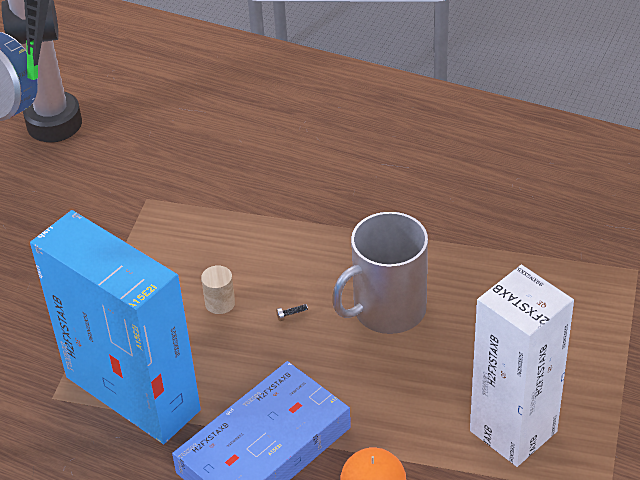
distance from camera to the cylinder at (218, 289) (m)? approx. 1.61 m
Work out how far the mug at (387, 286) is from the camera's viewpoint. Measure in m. approx. 1.55 m
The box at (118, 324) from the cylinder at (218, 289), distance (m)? approx. 0.22 m
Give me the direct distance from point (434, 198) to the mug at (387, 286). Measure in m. approx. 0.24 m
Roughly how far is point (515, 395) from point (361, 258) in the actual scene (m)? approx. 0.24 m
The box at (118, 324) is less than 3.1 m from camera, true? yes
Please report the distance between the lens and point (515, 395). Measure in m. approx. 1.40 m
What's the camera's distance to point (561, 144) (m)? approx. 1.82 m
